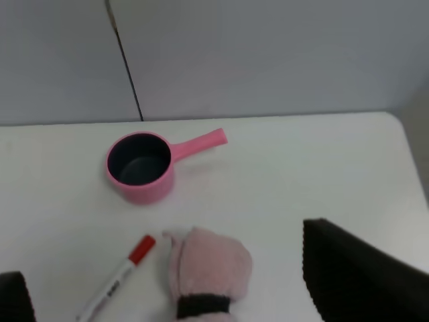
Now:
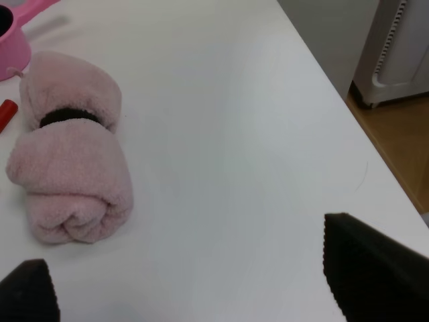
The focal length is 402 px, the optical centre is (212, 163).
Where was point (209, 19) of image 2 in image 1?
[338, 183]
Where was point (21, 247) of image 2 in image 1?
out of view
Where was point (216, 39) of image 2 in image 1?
[341, 213]
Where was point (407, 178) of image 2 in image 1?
out of view
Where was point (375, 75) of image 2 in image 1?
out of view
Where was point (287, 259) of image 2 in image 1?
out of view
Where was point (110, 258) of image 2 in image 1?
out of view
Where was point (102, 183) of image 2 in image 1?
out of view
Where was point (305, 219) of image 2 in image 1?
out of view
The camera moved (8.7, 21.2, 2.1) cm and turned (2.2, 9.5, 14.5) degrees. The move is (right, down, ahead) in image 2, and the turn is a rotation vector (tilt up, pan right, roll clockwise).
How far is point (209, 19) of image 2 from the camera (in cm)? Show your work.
In image 1: (338, 183)
Lens distortion: small
Corrected for the turn = (338, 183) rotated by (-2.2, -9.5, -14.5) degrees = (271, 174)
Shift in y = 174 - 19 = 155 px
Pixels from centre = 174 - 163 = 11 px
Depth = (focal length * move down - pixels from centre * move ahead) / shift = (402 * 21.2 - 11 * 2.1) / 155 = (8522.4 - 23.1) / 155 = 8499.3 / 155 = 54.8 cm
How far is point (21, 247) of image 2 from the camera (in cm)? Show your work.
In image 1: out of view, so can't triangulate
Depth by eye ~ 35.4 cm
